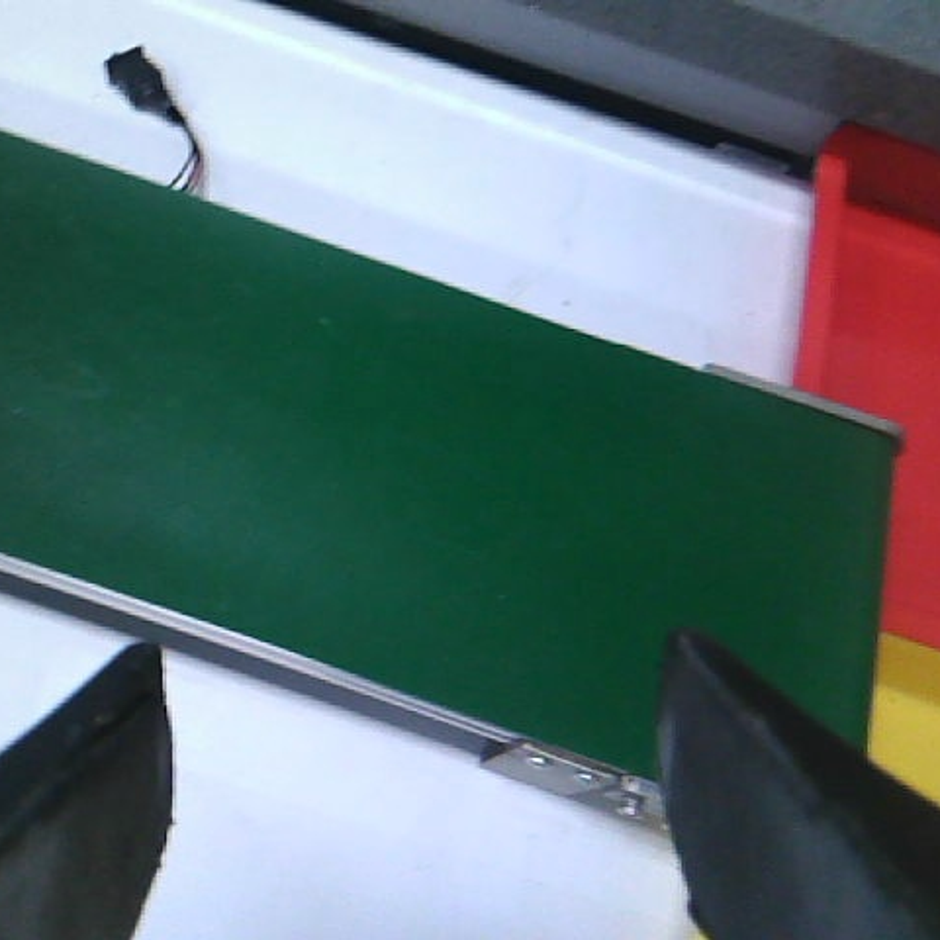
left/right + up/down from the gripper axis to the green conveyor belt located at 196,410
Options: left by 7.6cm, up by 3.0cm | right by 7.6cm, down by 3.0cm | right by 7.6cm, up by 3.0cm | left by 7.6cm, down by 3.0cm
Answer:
left by 7.6cm, down by 3.0cm
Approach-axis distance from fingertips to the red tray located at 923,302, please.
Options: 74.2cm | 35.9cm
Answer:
35.9cm
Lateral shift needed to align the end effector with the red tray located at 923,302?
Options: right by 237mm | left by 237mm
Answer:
right by 237mm
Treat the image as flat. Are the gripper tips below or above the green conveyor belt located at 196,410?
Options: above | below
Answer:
below
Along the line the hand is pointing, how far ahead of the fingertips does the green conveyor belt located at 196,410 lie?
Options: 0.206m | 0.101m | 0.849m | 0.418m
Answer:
0.206m
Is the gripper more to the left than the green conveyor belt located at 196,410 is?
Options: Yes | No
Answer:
No
